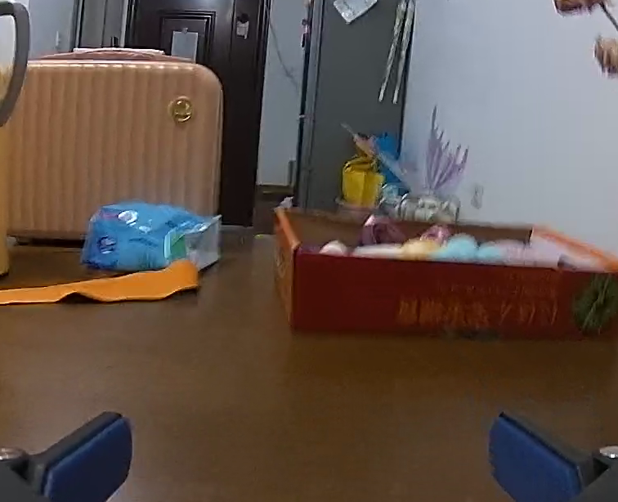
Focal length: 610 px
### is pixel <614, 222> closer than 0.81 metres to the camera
no

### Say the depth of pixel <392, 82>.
Maybe 3.3 metres.

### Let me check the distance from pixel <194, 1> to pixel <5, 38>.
About 2.5 metres, straight-line.

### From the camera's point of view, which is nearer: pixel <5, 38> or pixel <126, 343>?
Pixel <126, 343> is nearer the lens.

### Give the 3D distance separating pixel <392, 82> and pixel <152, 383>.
I get 3.2 metres.

